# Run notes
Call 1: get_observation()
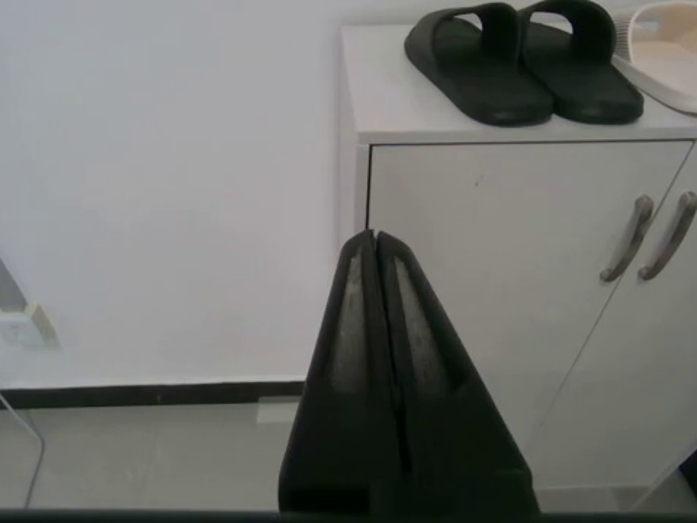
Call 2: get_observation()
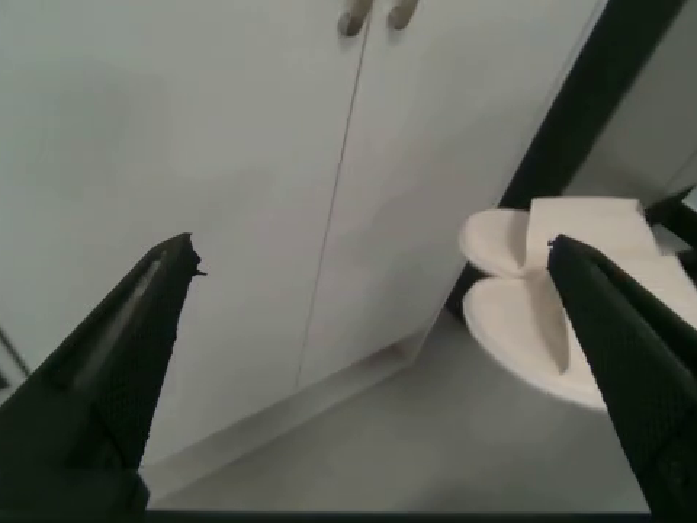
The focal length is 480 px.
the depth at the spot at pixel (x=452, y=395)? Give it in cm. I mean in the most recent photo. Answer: 91.5 centimetres
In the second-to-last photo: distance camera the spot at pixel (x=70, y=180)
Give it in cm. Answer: 69.3 centimetres
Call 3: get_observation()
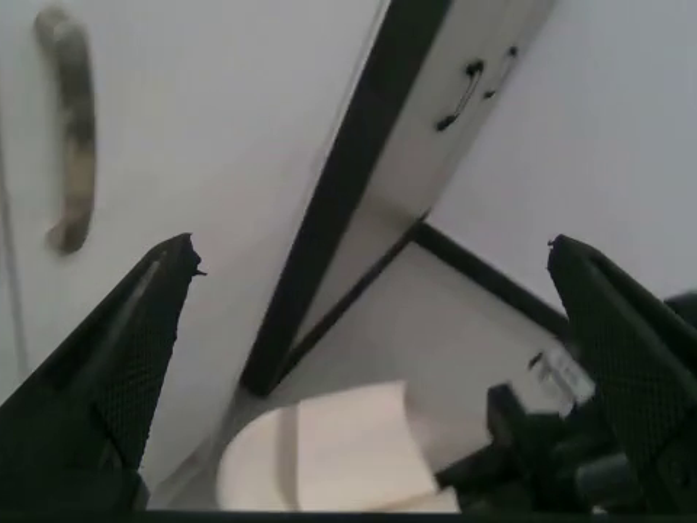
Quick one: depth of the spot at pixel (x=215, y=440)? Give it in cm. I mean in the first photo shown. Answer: 100.1 centimetres
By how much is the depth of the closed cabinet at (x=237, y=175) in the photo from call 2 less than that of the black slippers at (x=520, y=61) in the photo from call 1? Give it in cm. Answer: 10.6 centimetres
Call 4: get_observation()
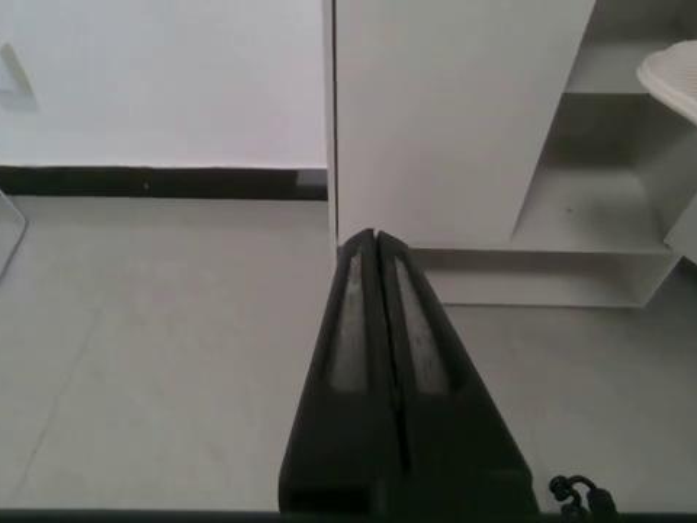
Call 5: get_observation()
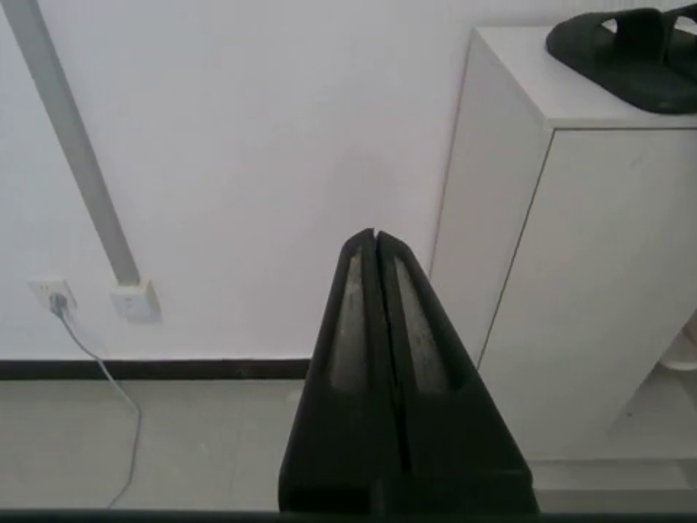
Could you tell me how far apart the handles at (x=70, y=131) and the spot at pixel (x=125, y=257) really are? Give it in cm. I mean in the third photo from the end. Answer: 10.0 centimetres
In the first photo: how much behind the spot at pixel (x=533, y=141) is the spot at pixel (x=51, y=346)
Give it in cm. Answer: 54.3 centimetres
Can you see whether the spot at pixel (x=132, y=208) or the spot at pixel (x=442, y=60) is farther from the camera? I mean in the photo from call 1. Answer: The spot at pixel (x=132, y=208)
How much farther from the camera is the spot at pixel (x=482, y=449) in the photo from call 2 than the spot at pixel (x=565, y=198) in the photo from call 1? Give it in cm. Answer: 43.6 centimetres
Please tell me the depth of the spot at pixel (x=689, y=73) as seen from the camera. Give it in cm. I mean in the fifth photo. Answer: 46.5 centimetres
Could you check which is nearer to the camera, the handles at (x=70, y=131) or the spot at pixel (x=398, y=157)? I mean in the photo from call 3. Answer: The handles at (x=70, y=131)
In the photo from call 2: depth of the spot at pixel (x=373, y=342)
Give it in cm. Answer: 62.4 centimetres
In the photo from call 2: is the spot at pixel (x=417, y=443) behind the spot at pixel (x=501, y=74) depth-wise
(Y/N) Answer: Y
